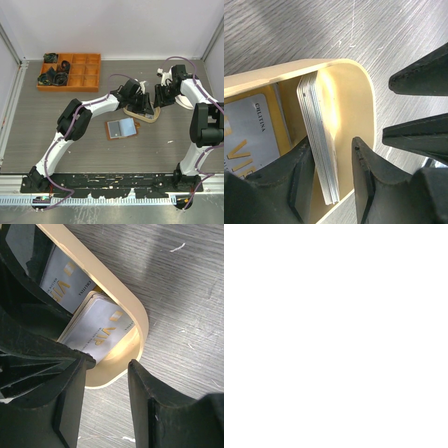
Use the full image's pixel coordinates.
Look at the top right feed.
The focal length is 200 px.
The oval tray near (231, 86) lies roughly 3 inches from the fingertips.
